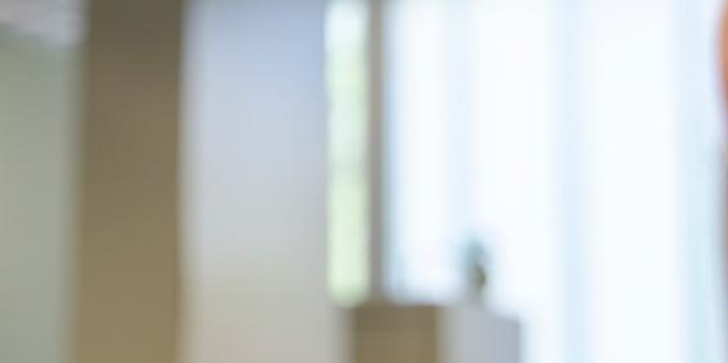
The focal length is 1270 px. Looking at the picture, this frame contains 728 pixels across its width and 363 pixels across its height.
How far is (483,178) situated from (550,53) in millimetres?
546

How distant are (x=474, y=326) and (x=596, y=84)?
194 cm

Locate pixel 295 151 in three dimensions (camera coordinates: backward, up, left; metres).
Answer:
(-2.55, 0.06, 0.14)

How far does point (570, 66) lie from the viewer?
198 inches

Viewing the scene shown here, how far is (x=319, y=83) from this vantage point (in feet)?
8.64

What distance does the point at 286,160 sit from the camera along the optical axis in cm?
252

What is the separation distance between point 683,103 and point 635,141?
0.22m

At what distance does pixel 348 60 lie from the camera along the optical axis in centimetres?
555

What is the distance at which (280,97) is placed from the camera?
8.22ft

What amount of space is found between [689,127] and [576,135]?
16.5 inches

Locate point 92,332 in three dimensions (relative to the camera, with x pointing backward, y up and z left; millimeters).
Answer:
(-2232, -271, 484)

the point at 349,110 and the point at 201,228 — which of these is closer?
the point at 201,228

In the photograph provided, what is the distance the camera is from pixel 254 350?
2.37m

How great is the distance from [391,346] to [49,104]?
11.8ft

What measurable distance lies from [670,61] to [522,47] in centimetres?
59

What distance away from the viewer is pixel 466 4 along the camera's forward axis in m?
5.38

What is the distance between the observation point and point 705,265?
468cm

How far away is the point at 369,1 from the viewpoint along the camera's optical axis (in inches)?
218

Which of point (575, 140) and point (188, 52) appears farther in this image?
point (575, 140)

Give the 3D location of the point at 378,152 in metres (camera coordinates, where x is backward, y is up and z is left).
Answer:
(-5.36, 0.12, -0.05)

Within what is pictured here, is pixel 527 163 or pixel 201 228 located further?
pixel 527 163
